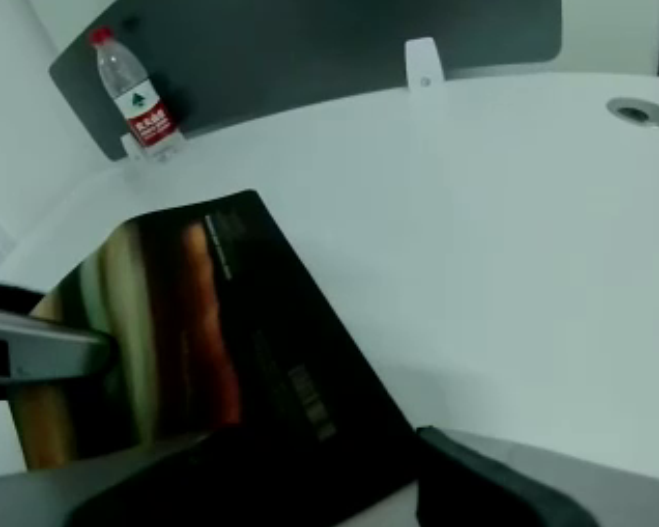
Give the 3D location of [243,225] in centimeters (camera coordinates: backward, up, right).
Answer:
(-19.3, 2.5, -5.5)

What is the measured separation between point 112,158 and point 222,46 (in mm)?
384

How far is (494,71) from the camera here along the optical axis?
12.18 inches

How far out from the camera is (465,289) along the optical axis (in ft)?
0.470

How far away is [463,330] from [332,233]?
10.5 cm

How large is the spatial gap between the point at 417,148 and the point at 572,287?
167 millimetres

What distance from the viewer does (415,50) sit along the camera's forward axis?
1.011 feet

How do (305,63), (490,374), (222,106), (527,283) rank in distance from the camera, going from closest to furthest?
(490,374) → (527,283) → (305,63) → (222,106)

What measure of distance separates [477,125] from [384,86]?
0.167 meters

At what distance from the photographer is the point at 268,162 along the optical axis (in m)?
0.315

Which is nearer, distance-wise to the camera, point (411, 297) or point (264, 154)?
point (411, 297)

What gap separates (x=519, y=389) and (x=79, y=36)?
2.282 ft

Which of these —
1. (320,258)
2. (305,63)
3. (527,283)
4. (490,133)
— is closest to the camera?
(527,283)

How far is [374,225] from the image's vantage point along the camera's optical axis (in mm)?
196

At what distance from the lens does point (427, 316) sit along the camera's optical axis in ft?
0.460

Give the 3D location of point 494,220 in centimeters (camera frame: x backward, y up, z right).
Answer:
(-16.7, 2.5, 9.4)

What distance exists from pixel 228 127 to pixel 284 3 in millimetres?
215

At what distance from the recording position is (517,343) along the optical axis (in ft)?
0.384

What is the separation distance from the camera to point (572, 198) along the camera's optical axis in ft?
0.522

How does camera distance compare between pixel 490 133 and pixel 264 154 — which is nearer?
pixel 490 133

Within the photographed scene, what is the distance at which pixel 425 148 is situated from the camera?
242mm

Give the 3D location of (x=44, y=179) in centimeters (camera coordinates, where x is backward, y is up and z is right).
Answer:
(-61.7, 22.2, -72.5)
